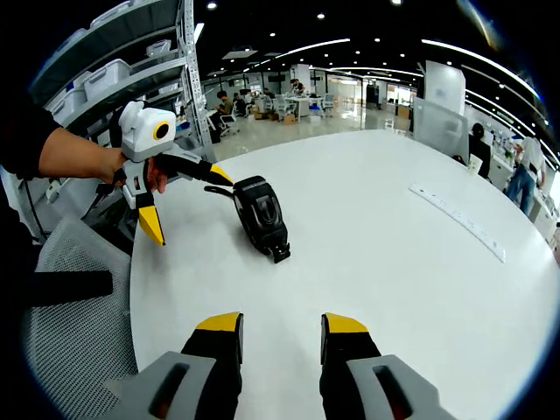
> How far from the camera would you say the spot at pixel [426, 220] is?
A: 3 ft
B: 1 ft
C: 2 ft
B
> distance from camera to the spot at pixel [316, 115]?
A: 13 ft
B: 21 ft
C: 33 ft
A
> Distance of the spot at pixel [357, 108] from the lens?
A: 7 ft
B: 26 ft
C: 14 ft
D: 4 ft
C
